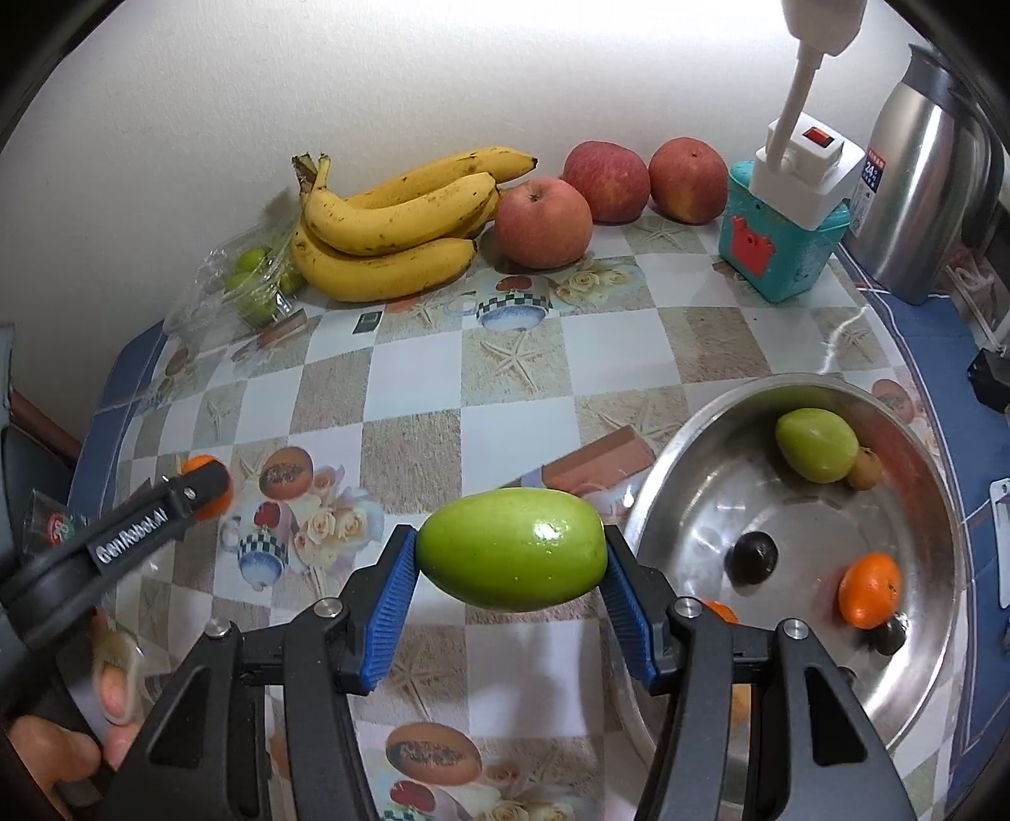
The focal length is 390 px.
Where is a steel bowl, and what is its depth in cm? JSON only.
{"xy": [720, 483], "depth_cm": 18.2}
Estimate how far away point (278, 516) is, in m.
0.23
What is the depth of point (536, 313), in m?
0.26
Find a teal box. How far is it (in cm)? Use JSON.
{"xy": [780, 257], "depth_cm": 19.4}
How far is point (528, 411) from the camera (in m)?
0.22
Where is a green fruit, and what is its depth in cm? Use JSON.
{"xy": [510, 548], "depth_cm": 9.6}
